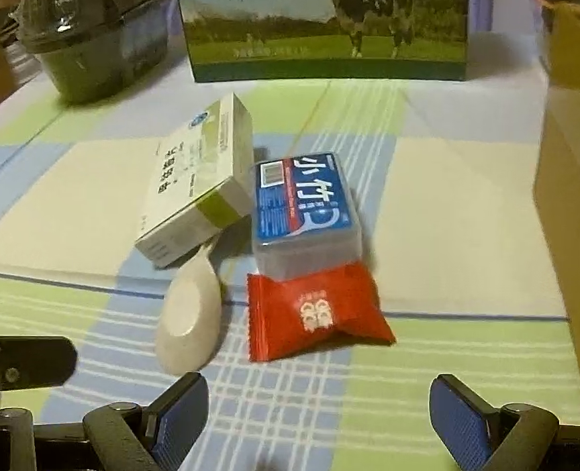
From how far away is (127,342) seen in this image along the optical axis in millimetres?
244

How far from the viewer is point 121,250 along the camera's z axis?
0.993 ft

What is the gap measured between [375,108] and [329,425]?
28.3 centimetres

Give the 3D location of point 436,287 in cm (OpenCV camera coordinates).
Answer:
(7.4, 2.6, 24.7)

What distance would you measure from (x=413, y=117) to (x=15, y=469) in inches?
14.77

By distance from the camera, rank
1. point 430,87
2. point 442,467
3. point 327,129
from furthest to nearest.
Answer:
point 430,87 → point 327,129 → point 442,467

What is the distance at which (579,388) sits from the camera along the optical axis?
0.614 ft

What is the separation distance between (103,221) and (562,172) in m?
0.284

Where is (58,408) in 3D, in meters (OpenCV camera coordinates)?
(-0.113, 0.082, 0.215)

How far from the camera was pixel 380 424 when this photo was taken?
0.630 feet

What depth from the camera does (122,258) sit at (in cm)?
29.6

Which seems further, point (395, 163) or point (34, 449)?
point (395, 163)

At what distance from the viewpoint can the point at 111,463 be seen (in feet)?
0.237

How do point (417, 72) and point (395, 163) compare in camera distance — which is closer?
point (395, 163)

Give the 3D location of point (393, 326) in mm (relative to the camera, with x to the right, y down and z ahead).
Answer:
(49, 43, 232)

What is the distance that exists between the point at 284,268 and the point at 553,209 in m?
0.147

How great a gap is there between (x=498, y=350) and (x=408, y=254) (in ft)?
0.250

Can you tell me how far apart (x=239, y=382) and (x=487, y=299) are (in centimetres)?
12.7

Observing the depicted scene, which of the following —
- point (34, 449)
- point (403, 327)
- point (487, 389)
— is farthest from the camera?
point (403, 327)

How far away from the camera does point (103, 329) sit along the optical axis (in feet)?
0.829

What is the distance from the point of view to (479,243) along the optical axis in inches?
10.52

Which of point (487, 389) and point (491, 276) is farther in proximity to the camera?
point (491, 276)

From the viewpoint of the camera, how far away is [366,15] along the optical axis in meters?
0.412
